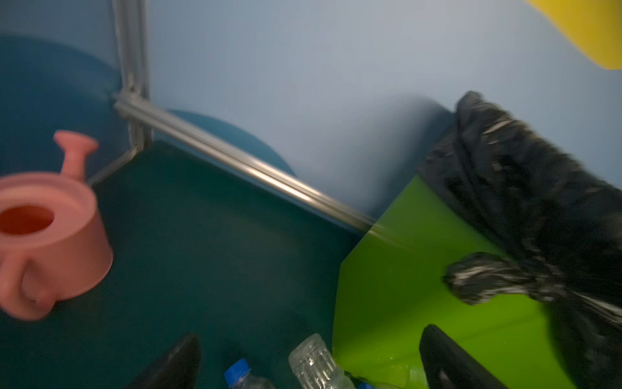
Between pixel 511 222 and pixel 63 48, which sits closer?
pixel 511 222

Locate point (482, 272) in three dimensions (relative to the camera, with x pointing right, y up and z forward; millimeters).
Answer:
(117, -38, 145)

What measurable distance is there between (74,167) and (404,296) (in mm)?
448

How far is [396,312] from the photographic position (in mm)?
265

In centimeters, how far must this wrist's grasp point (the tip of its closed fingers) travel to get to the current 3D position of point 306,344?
27.6

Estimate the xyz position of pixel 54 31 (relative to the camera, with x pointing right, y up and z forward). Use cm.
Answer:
(-33.4, 22.5, 29.0)

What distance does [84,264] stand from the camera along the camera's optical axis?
264mm

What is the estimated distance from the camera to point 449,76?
0.348 metres

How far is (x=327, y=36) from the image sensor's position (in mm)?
342

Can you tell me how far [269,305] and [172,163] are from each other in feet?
1.169

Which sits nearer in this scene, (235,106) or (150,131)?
(235,106)

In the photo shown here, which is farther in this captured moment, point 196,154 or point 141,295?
point 196,154

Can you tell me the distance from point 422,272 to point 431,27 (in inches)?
12.63

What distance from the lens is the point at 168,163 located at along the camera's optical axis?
1.558 feet

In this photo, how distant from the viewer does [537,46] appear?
0.309 m

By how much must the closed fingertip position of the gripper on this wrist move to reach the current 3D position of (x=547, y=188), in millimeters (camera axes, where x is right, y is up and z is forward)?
(167, 66, 56)

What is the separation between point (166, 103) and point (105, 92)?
3.66 inches

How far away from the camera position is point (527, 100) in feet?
1.160

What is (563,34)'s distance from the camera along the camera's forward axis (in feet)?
0.978

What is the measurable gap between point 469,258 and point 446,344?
10.0 cm

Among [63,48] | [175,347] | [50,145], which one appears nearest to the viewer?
[175,347]

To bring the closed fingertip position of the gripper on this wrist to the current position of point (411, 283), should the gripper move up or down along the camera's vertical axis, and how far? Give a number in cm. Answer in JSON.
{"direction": "down", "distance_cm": 3.0}

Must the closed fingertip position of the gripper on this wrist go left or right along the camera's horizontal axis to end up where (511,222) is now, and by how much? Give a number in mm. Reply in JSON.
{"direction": "right", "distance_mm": 160}

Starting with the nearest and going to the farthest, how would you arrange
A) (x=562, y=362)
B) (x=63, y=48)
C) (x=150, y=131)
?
(x=562, y=362)
(x=63, y=48)
(x=150, y=131)

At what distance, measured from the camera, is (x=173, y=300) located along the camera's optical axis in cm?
33.0

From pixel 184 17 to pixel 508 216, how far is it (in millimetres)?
512

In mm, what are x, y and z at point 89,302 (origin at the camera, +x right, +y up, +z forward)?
(-288, -112, 287)
